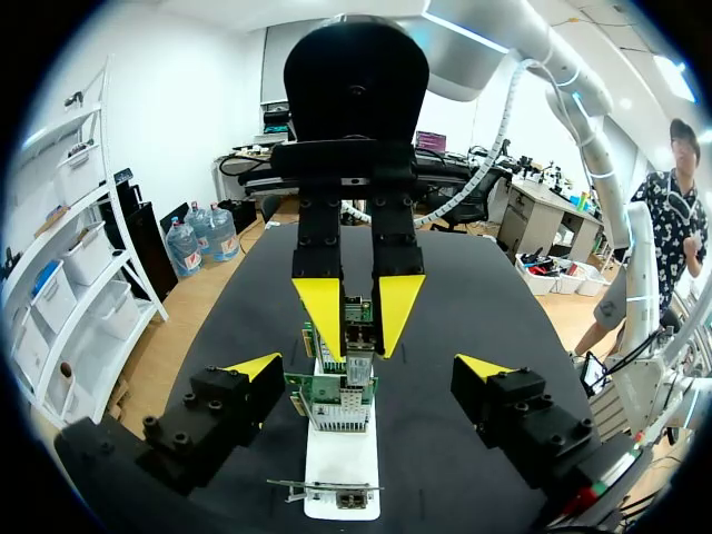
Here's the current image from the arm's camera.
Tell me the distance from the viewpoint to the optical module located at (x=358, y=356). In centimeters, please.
11.9
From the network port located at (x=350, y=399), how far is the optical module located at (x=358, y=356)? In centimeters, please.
6.9
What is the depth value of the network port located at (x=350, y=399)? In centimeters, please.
16.2
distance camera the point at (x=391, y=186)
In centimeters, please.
13.2
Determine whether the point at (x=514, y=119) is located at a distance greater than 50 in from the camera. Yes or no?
Yes.
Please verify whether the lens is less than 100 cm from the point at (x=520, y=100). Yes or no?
No.
